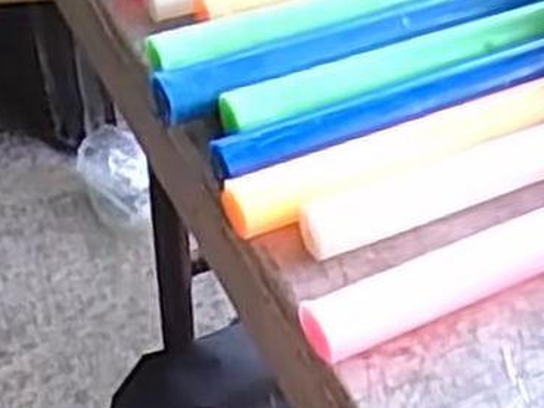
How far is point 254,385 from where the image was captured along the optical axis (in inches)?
34.53

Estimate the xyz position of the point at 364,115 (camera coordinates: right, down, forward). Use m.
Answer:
(0.038, -0.036, 0.454)

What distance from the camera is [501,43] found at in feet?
1.606

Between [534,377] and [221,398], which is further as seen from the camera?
[221,398]

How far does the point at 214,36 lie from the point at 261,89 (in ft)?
0.125

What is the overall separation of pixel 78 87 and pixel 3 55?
237 millimetres

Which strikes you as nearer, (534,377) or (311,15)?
(534,377)

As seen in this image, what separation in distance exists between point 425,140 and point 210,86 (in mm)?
92

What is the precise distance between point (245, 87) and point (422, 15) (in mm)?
97

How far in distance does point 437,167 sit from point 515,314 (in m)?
0.069

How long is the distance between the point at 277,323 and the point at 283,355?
1.2 centimetres

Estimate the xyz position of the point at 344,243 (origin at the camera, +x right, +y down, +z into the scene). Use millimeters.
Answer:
(28, 15, 425)

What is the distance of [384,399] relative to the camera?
1.257 ft

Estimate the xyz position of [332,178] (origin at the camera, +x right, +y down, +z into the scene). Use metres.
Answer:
(0.024, -0.010, 0.429)

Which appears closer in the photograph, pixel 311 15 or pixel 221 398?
pixel 311 15

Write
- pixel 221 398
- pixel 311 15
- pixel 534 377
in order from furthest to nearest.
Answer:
pixel 221 398, pixel 311 15, pixel 534 377

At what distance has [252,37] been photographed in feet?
1.590

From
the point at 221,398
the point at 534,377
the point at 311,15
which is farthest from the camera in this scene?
the point at 221,398

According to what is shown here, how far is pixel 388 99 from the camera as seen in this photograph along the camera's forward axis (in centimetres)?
46.3

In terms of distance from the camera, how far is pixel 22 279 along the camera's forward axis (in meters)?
1.344

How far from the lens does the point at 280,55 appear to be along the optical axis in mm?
475

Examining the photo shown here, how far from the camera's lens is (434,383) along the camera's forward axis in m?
0.387

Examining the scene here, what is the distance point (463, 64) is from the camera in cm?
47.9
